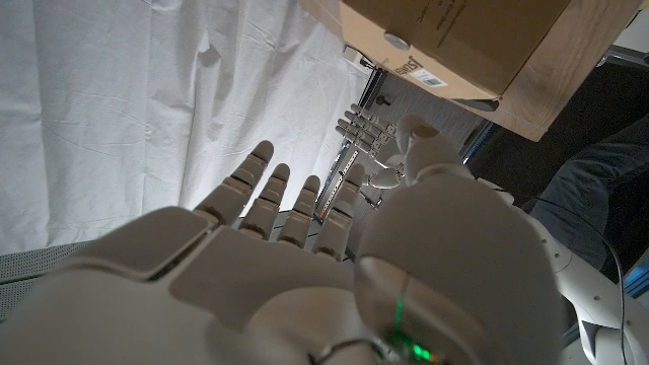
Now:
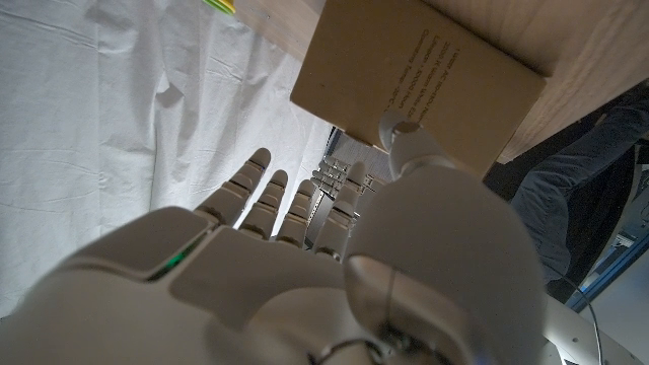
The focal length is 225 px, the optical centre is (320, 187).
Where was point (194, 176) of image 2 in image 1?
[225, 140]
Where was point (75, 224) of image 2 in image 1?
[124, 169]
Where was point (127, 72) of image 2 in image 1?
[174, 29]
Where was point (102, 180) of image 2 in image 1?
[148, 132]
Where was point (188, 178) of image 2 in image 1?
[220, 139]
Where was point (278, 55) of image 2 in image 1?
[310, 23]
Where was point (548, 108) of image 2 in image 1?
[588, 19]
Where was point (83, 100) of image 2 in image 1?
[137, 53]
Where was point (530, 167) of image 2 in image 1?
[570, 155]
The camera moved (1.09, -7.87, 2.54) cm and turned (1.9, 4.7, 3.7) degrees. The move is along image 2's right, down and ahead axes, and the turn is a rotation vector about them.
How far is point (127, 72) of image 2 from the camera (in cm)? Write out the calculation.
Match in image 1: (174, 29)
Lens distortion: small, but non-square pixels can throw off triangulation
Depth ≈ 53.6 cm
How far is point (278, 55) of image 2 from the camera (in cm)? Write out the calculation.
Match in image 1: (310, 23)
Lens distortion: small, but non-square pixels can throw off triangulation
Depth ≈ 79.9 cm
